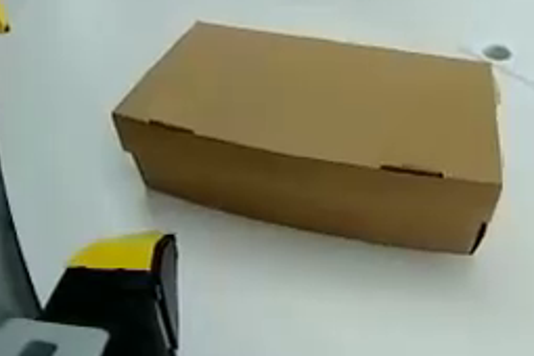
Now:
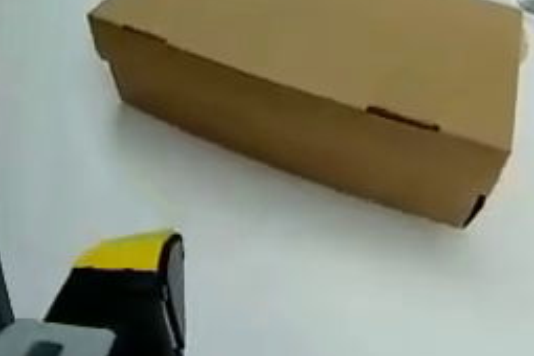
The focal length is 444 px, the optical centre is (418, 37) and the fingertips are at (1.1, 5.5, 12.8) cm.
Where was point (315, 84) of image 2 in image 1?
[326, 153]
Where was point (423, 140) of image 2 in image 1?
[425, 185]
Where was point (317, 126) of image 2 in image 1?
[326, 187]
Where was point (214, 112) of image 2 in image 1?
[237, 187]
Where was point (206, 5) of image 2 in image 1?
[218, 94]
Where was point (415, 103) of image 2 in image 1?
[416, 156]
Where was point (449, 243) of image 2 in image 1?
[453, 271]
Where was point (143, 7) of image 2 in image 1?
[159, 102]
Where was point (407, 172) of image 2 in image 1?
[410, 214]
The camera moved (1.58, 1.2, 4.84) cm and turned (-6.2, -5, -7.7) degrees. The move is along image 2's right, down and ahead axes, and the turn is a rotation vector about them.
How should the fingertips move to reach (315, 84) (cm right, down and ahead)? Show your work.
Same point in image 1: (326, 153)
Lens distortion: small
Without the rotation = (326, 153) rotated by (6.2, 5, 7.7) degrees = (356, 91)
Shift in x = 356 - 315 = 41 px
Pixels from centre = 356 - 418 = -62 px
Depth = (focal length * move right - pixels from centre * move ahead) / shift = (444 * 1.58 - (-62) * 4.84) / 41 = (701.52 - (-300.08)) / 41 = 1001.6 / 41 = 24.4 cm
Right of the camera = (x - centre x) * depth / focal length = (315 - 418) * 24.4 / 444 = -5.7 cm
Down from the camera = (y - centre y) * depth / focal length = (84 - 37) * 24.4 / 444 = 2.6 cm
Offset = (right, down, depth) - fingertips = (-5.7, 2.6, 24.4) - (1.1, 5.5, 12.8) = (-6.8, -2.9, 11.6) cm
Between the fingers? no
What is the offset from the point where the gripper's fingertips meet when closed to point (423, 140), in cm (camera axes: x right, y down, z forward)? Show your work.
Same point in image 1: (425, 185)
Lens distortion: small
Without the rotation = (425, 185) rotated by (6.2, 5, 7.7) degrees = (447, 136)
Shift in x = 447 - 423 = 24 px
Pixels from centre = 447 - 418 = 29 px
Depth = (focal length * move right - pixels from centre * move ahead) / shift = (444 * 1.58 - 29 * 4.84) / 24 = (701.52 - 140.36) / 24 = 561.16 / 24 = 23.4 cm
Right of the camera = (x - centre x) * depth / focal length = (423 - 418) * 23.4 / 444 = 0.3 cm
Down from the camera = (y - centre y) * depth / focal length = (140 - 37) * 23.4 / 444 = 5.4 cm
Offset = (right, down, depth) - fingertips = (0.3, 5.4, 23.4) - (1.1, 5.5, 12.8) = (-0.8, -0.1, 10.6) cm
Between the fingers? no
